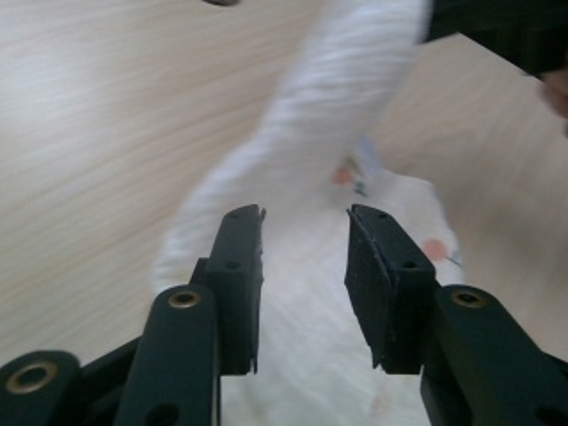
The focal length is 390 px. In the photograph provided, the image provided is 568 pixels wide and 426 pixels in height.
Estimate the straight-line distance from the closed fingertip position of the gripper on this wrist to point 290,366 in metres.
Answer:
0.086

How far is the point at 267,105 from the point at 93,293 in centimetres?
18.5

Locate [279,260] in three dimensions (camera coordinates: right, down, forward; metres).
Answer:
(-0.003, 0.025, 0.207)

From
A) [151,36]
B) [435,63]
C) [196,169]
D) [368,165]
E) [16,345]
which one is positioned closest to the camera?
[16,345]

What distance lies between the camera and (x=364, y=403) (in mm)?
172

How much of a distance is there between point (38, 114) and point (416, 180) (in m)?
0.254

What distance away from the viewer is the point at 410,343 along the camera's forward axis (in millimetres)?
77

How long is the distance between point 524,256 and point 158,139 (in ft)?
0.830

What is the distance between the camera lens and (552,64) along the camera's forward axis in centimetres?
17.8

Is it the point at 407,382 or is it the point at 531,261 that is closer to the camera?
the point at 407,382

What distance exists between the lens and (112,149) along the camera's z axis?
0.749 ft

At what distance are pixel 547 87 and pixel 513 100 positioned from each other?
0.759 ft

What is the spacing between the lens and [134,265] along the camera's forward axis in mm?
187

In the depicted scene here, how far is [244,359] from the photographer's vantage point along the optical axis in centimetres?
7.1

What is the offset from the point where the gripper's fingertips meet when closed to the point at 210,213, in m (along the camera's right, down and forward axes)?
(-0.035, -0.007, 0.043)

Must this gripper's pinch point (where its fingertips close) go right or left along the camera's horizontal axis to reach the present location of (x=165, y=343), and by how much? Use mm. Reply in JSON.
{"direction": "left", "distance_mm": 23}

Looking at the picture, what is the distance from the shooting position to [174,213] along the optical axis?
0.694 feet

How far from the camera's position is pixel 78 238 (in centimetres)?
18.8

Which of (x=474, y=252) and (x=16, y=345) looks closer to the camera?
(x=16, y=345)

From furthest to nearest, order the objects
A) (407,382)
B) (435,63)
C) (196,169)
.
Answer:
1. (435,63)
2. (196,169)
3. (407,382)

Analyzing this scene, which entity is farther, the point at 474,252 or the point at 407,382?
the point at 474,252

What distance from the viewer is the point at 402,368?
0.079 metres

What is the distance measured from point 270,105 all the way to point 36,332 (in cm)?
21.3

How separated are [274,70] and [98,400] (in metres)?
0.309

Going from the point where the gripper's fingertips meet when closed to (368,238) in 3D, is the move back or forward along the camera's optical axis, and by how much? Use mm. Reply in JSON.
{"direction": "back", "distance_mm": 24}

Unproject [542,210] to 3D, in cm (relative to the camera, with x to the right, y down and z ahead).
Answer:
(19.7, -0.2, 30.0)

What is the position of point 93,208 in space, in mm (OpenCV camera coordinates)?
(-101, -2, 200)
